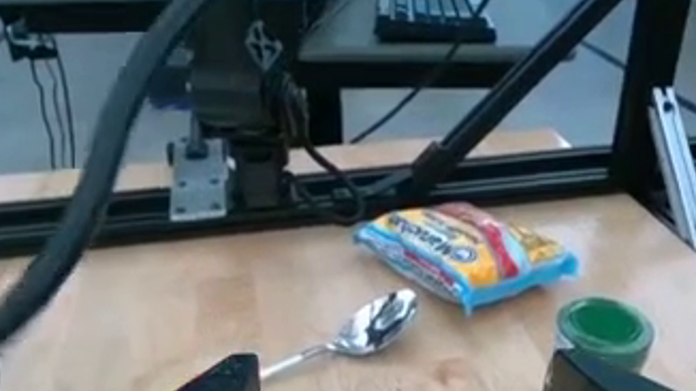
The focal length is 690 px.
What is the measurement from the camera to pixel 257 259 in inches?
23.10

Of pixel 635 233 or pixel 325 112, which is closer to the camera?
pixel 635 233

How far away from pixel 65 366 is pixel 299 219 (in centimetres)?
24.5

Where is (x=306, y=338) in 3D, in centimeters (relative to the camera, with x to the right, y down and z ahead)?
(-3.0, 10.3, 49.0)

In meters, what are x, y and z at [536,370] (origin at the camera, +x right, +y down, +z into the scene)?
(0.126, 0.117, 0.456)

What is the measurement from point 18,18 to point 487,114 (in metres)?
0.676

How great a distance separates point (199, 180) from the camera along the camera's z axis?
0.669 m

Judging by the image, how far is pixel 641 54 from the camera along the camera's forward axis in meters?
0.632

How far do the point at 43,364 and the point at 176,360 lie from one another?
9.2 centimetres

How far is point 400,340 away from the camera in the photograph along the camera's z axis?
1.595 feet

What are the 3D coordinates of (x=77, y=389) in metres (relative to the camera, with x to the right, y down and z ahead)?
(-0.179, 0.129, 0.445)

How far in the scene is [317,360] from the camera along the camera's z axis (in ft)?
1.537

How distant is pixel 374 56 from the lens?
0.896 m

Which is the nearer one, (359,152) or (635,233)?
(635,233)

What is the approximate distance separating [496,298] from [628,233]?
18.5cm

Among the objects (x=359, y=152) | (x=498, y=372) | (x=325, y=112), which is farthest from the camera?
(x=325, y=112)

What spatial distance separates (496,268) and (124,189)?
1.252 ft

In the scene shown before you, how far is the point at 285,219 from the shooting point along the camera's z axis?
2.066 feet

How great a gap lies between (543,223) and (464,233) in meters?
0.136

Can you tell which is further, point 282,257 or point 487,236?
point 282,257

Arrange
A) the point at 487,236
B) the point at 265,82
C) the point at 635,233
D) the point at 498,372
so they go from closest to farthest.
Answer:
the point at 498,372, the point at 487,236, the point at 265,82, the point at 635,233

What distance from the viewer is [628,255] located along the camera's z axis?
22.95 inches

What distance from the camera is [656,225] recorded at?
631 mm
